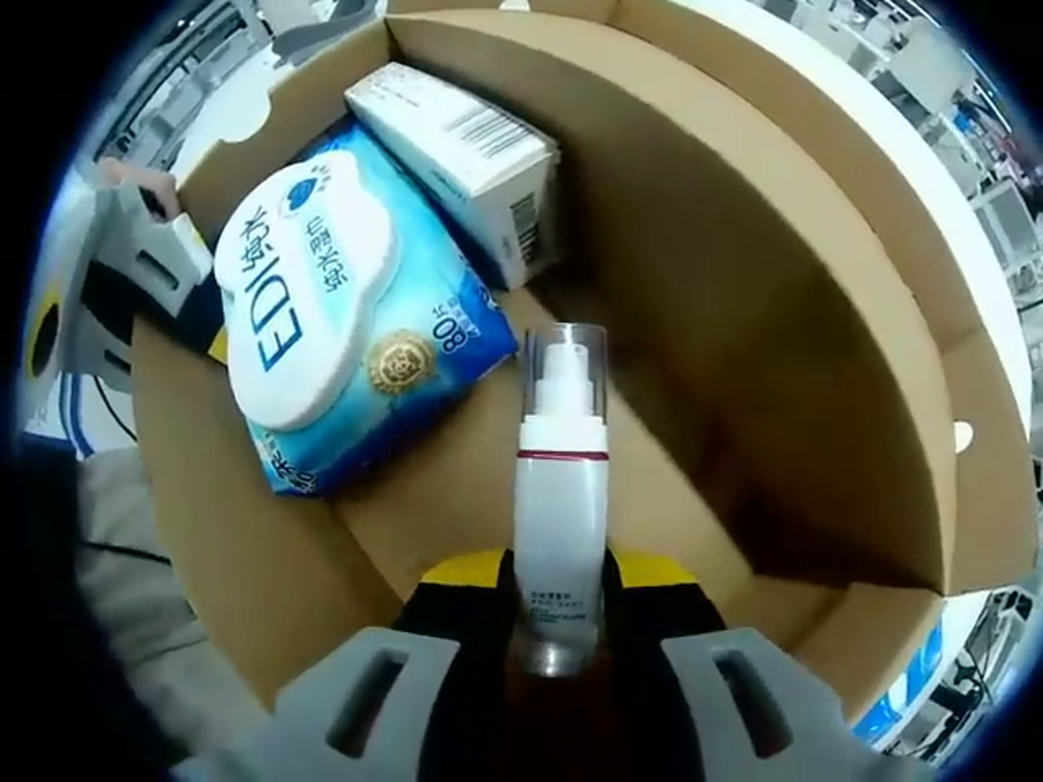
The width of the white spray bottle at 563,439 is 1 in.
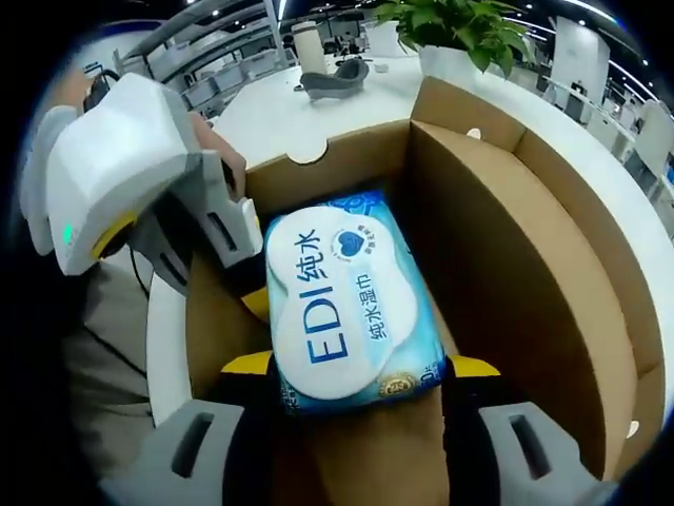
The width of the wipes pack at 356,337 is 3 in.
